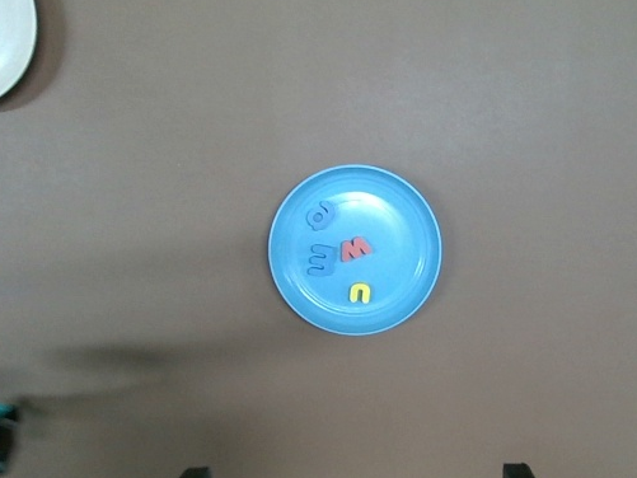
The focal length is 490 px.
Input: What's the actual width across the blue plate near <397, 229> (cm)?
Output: 19.8
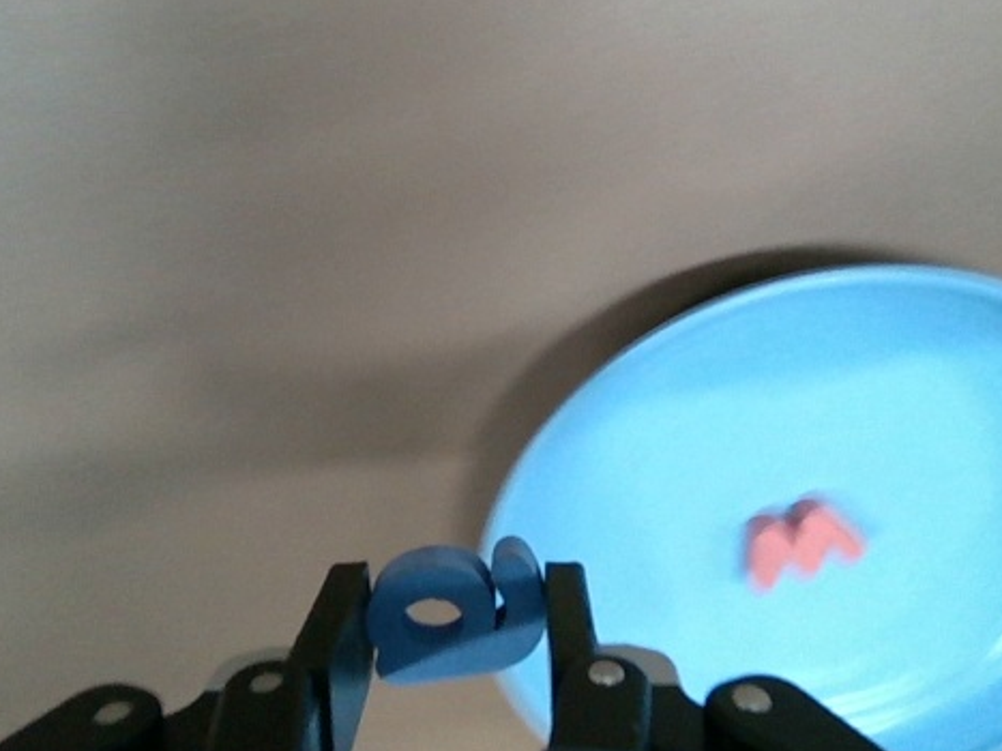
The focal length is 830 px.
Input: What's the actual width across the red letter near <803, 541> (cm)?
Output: 2.2
